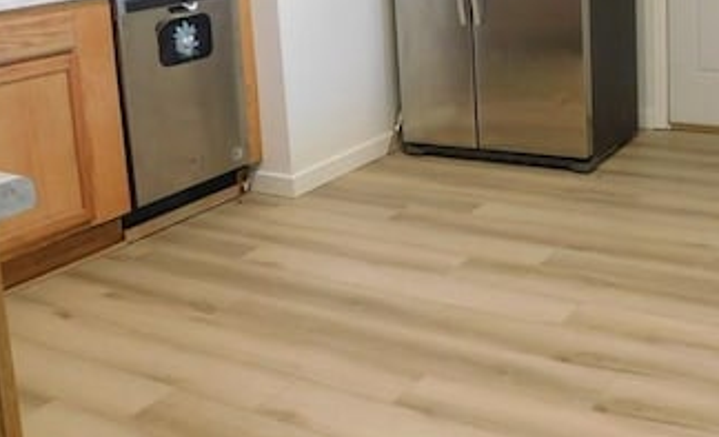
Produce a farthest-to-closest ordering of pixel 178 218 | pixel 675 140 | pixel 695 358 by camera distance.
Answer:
1. pixel 675 140
2. pixel 178 218
3. pixel 695 358

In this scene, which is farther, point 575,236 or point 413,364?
point 575,236

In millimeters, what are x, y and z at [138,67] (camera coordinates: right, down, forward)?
(-751, -517, 3814)

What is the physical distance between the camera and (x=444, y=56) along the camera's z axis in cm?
465

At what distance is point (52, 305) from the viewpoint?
134 inches

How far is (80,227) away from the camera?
3.71 metres

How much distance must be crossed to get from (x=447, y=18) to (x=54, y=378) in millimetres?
2376

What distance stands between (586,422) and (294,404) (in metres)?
0.70

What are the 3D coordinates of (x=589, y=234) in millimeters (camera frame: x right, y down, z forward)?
(783, 53, 3733)

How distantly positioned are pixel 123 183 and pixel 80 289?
45 centimetres

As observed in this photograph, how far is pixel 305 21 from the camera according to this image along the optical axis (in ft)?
14.2

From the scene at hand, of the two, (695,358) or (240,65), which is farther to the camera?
(240,65)

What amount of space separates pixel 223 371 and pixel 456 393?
0.62m

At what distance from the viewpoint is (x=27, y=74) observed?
3454mm

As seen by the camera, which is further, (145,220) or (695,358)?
(145,220)

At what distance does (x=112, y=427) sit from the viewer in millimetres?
2639

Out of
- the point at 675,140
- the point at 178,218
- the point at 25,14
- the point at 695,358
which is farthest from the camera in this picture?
the point at 675,140

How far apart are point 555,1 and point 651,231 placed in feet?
3.65

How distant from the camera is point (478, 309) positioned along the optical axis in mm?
3162

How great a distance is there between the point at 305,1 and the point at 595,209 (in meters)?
1.39

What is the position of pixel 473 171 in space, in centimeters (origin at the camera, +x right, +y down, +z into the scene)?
(48, -19, 458)

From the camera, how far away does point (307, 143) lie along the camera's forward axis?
442 cm

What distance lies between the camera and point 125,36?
12.3 ft
